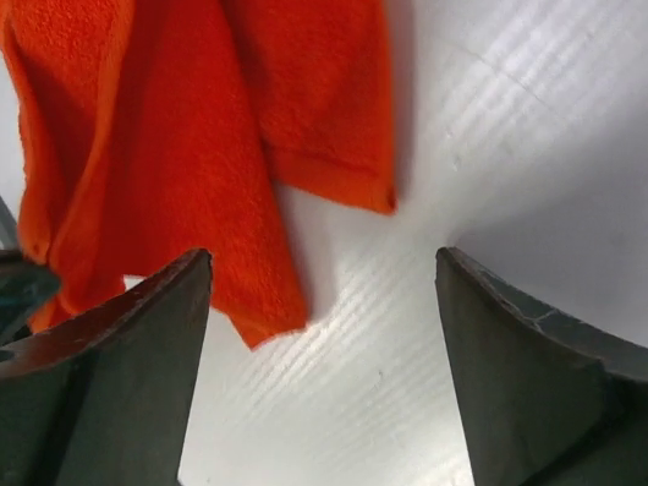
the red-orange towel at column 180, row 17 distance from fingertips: 8.6 cm
